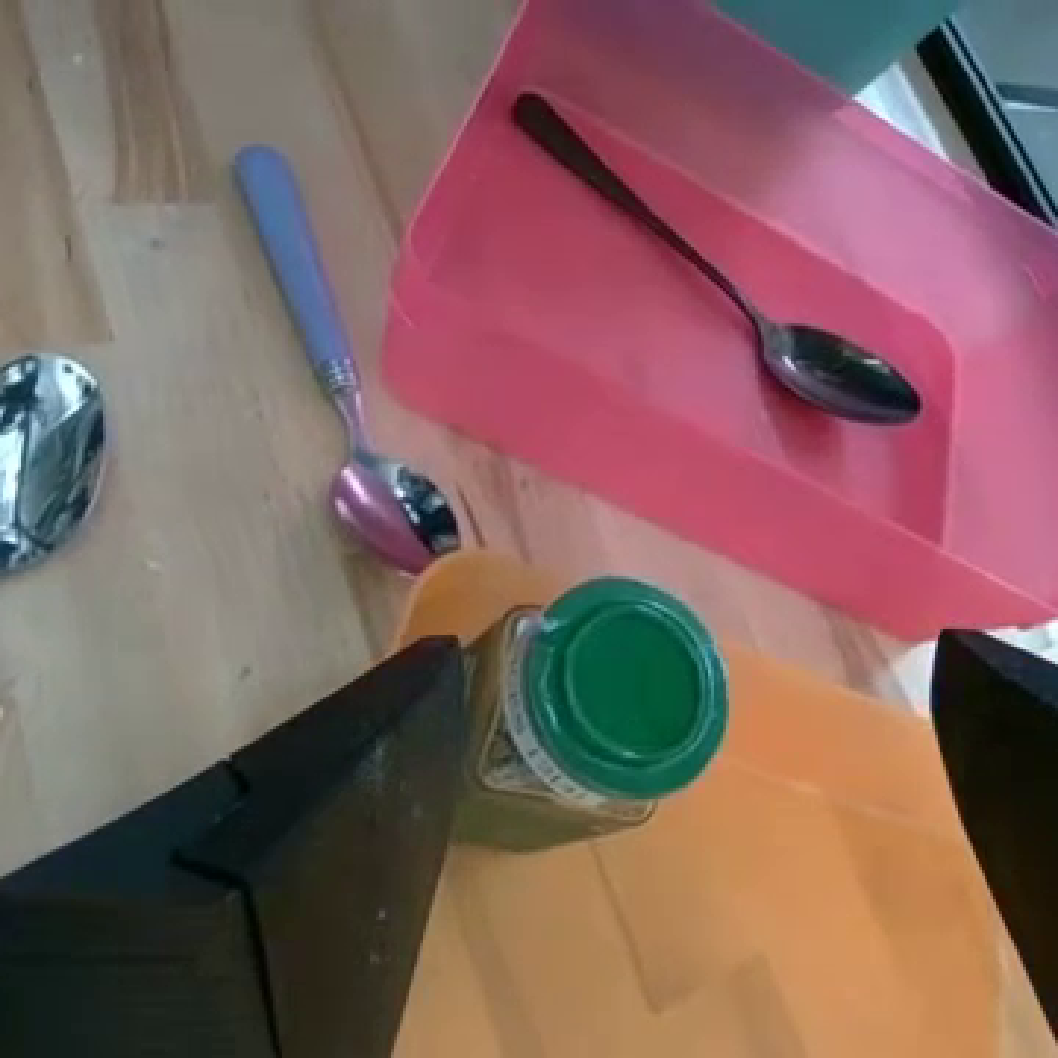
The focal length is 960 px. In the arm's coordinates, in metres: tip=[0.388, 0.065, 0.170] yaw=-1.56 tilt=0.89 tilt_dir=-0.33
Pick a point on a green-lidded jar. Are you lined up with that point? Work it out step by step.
Green-lidded jar: pixel (615, 700)
Where the gripper would land if lowered vertically: (418, 865)
Gap right in the picture ≈ 0.015 m
Gap up in the picture ≈ 0.020 m
Picture right, in the arm's axes = (cos(yaw), sin(yaw)) = (cos(-1.56), sin(-1.56)) = (0.011, -1.000)
Picture up, in the arm's axes = (-sin(yaw), cos(yaw)) = (1.000, 0.011)
Move = gap right · picture right + gap up · picture up = 0.015 · (0.011, -1.000) + 0.020 · (1.000, 0.011) = (0.020, -0.015) m
Target = tip + move = (0.388, 0.065) + (0.020, -0.015) = (0.408, 0.050) m
Distance to move = √(0.020² + (-0.015)²) = 0.025 m
Lined up (within 0.02 m)? 0.025 ≥ 0.02, so no
